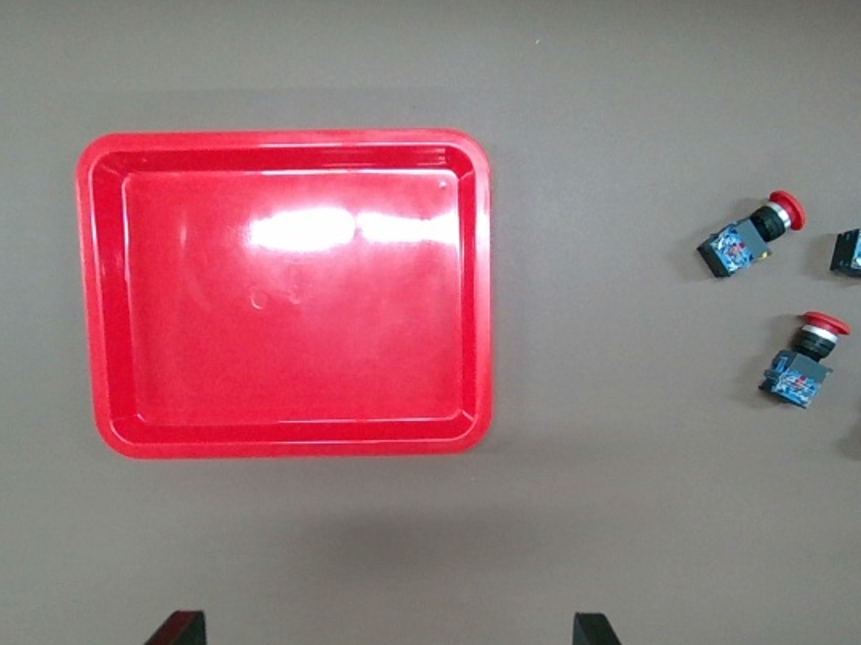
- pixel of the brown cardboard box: not found
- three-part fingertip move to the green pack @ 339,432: no green pack in this image
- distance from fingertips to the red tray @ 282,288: 41.0 cm
